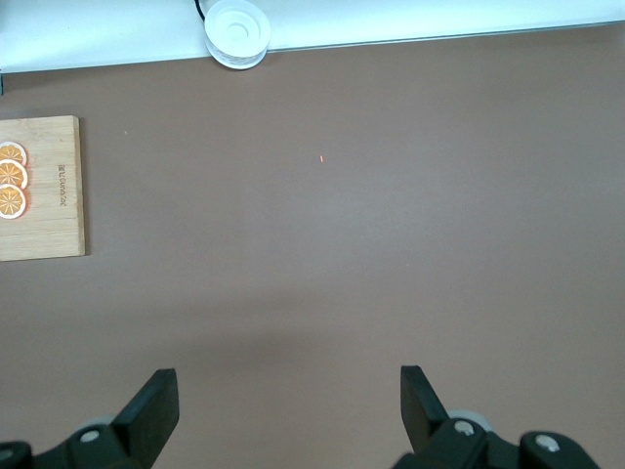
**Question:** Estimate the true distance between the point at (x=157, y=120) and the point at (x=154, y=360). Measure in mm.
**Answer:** 407 millimetres

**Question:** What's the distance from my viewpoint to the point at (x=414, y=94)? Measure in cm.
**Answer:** 64.1 centimetres

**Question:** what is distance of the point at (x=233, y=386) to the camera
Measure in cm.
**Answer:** 63.3 centimetres

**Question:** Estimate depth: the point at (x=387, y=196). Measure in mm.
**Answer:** 638 millimetres

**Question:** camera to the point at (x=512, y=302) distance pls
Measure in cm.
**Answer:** 63.2 centimetres

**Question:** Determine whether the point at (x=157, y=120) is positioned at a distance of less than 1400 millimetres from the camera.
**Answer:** Yep

